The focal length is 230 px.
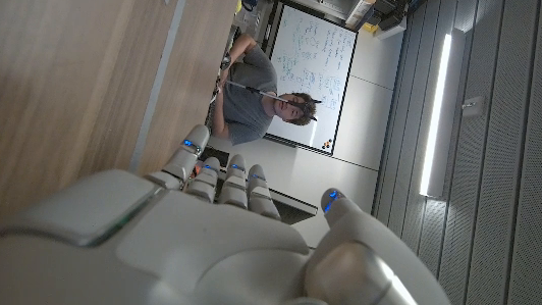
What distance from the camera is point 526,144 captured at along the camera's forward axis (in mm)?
1183

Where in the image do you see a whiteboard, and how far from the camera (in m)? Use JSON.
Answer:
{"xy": [310, 75], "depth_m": 2.165}

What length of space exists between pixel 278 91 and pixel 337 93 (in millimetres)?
592

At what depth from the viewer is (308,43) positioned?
7.162ft

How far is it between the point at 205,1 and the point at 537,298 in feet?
5.610

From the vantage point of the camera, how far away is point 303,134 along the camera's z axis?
2118mm

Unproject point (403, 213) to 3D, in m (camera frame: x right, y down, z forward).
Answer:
(1.181, 0.500, 1.955)

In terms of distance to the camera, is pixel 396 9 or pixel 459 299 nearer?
pixel 459 299

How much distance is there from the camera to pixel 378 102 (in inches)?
98.45

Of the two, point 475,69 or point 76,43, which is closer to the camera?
point 76,43

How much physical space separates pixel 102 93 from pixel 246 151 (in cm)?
218.1

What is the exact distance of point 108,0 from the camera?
152 mm

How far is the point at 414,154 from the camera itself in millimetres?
1998

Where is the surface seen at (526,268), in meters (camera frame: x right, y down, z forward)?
(1.265, 0.531, 1.070)

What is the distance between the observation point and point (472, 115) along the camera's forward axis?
1525mm

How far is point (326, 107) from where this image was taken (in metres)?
2.169

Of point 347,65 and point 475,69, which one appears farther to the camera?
point 347,65

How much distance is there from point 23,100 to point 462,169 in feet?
6.640
